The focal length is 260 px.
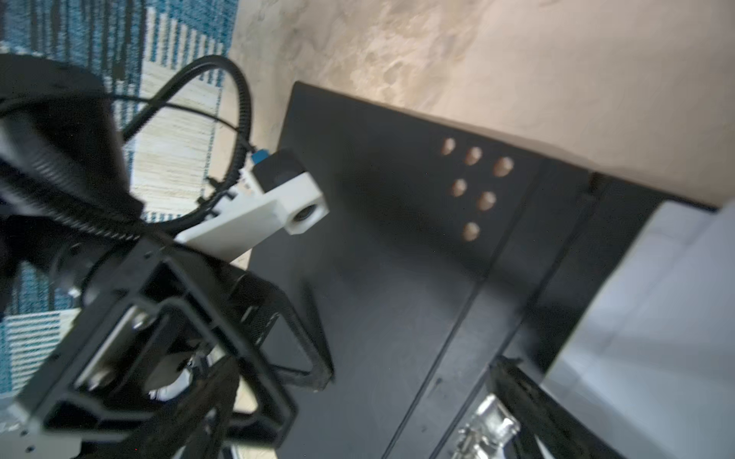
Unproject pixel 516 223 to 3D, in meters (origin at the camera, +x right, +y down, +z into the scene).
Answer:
(0.067, -0.002, 0.114)

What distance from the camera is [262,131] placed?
1.027 feet

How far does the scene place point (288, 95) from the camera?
10.62 inches

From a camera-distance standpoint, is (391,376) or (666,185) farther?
(391,376)

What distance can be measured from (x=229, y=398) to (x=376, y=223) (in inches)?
4.53

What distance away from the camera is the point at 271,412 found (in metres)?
0.109

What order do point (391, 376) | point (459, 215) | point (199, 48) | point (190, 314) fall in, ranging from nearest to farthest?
point (190, 314) → point (459, 215) → point (391, 376) → point (199, 48)

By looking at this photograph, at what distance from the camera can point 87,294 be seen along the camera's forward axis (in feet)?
0.487

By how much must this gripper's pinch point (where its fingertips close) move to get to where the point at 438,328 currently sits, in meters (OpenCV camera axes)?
(0.041, 0.000, 0.044)

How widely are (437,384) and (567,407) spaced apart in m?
0.056

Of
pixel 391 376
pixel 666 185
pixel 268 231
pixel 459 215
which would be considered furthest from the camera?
pixel 268 231

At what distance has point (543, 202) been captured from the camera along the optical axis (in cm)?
10.7

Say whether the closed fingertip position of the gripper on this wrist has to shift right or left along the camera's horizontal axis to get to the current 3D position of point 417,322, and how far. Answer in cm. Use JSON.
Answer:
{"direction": "right", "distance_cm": 3.2}

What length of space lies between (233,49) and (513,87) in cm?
44.0

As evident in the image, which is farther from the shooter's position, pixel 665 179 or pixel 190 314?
pixel 190 314

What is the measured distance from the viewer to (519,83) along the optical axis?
116mm

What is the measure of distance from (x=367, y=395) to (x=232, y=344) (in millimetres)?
102

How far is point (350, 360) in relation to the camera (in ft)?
0.608

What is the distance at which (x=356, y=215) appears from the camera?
0.610 ft

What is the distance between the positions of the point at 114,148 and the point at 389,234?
0.167 metres

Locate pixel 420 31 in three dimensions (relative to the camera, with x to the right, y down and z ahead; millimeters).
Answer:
(34, -110, 155)

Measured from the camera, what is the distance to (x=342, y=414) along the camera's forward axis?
18.9cm

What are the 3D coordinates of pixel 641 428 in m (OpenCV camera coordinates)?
(0.092, 0.062, 0.085)

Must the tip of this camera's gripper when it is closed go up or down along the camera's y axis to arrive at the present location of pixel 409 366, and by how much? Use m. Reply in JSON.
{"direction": "down", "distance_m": 0.025}

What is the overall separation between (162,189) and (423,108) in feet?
1.810

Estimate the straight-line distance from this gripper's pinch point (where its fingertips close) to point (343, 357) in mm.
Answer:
104

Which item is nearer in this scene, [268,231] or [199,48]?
[268,231]
